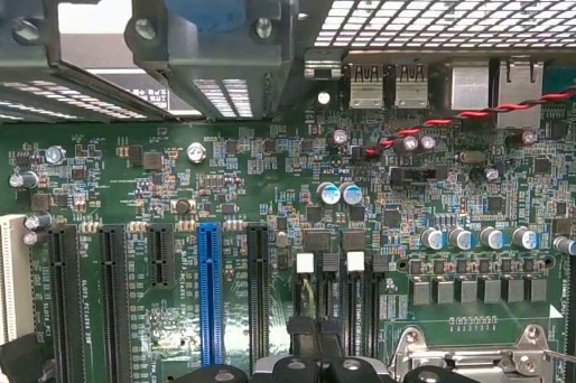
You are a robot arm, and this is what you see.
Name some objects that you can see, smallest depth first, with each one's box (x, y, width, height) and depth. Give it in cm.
cylindrical capacitor: [24, 212, 29, 19], 17.5 cm
cylindrical capacitor: [9, 171, 30, 18], 17.7 cm
blue expansion slot: [197, 223, 27, 143], 18.3 cm
cylindrical capacitor: [421, 228, 23, 22], 18.6 cm
cylindrical capacitor: [449, 227, 23, 24], 18.6 cm
cylindrical capacitor: [480, 227, 24, 23], 18.7 cm
black memory slot: [247, 224, 24, 148], 18.7 cm
cylindrical capacitor: [512, 226, 26, 24], 18.8 cm

